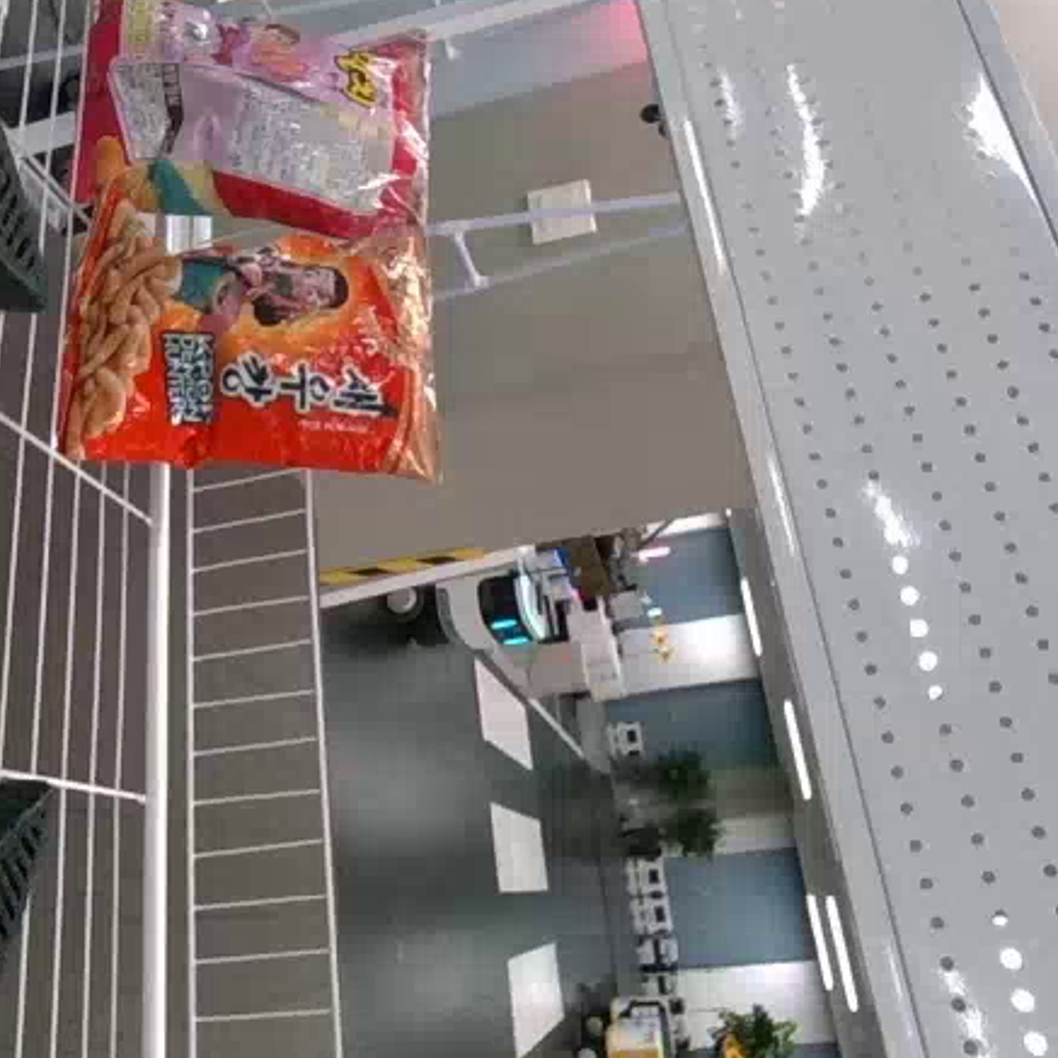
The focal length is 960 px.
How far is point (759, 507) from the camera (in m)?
0.488
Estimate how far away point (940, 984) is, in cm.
39.7
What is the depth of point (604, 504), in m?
2.171
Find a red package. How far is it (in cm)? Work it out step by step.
Position in the image: (282, 354)
Edges: (67, 319), (429, 346)
Size in the image = sqrt((429 - 67)^2 + (346 - 319)^2) = 363 px
Real size: about 20.2 cm
Depth = focal length * real size / size in the image = 960 * 20.2 / 363 = 53.4 cm
